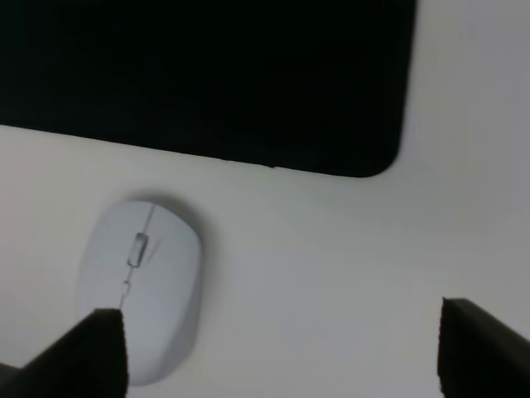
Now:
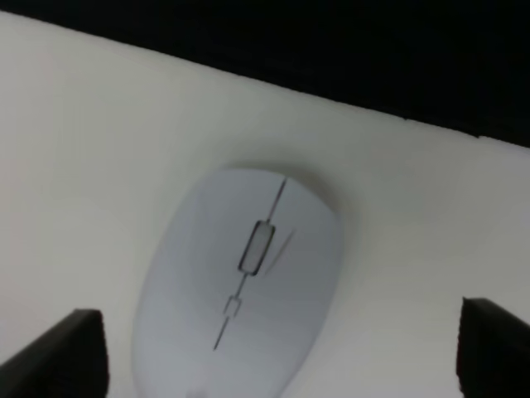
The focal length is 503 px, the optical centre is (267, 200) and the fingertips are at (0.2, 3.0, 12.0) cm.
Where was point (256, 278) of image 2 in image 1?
[139, 269]
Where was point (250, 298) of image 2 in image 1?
[137, 282]
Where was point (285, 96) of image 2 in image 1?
[155, 155]
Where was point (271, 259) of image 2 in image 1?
[147, 257]
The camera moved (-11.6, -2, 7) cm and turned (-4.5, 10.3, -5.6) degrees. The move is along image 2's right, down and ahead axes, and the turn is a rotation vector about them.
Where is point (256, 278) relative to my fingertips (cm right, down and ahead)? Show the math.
Match in image 1: (139, 269)
Lens distortion: small
Corrected for the turn = (139, 269) rotated by (4.5, -10.3, 5.6) degrees = (34, 214)
Parallax in x = 34 - 256 = -222 px
Pixels from centre = 34 - 267 = -233 px
Depth = (focal length * move right - pixels from centre * move ahead) / parallax = (503 * (-11.6) - (-233) * 7) / (-222) = (-5834.8 - (-1631)) / (-222) = -4203.8 / (-222) = 18.9 cm
Right of the camera = (x - centre x) * depth / focal length = (256 - 267) * 18.9 / 503 = -0.4 cm
Down from the camera = (y - centre y) * depth / focal length = (278 - 200) * 18.9 / 503 = 2.9 cm
Offset = (right, down, depth) - fingertips = (-0.4, 2.9, 18.9) - (0.2, 3.0, 12.0) = (-0.6, -0.1, 6.9) cm
Between the fingers? no
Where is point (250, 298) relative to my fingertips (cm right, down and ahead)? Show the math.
Match in image 1: (137, 282)
Lens distortion: small
Corrected for the turn = (137, 282) rotated by (4.5, -10.3, 5.6) degrees = (30, 228)
Parallax in x = 30 - 250 = -220 px
Pixels from centre = 30 - 267 = -237 px
Depth = (focal length * move right - pixels from centre * move ahead) / parallax = (503 * (-11.6) - (-237) * 7) / (-220) = (-5834.8 - (-1659)) / (-220) = -4175.8 / (-220) = 19.0 cm
Right of the camera = (x - centre x) * depth / focal length = (250 - 267) * 19.0 / 503 = -0.6 cm
Down from the camera = (y - centre y) * depth / focal length = (298 - 200) * 19.0 / 503 = 3.7 cm
Offset = (right, down, depth) - fingertips = (-0.6, 3.7, 19.0) - (0.2, 3.0, 12.0) = (-0.8, 0.7, 7.0) cm
Between the fingers? no
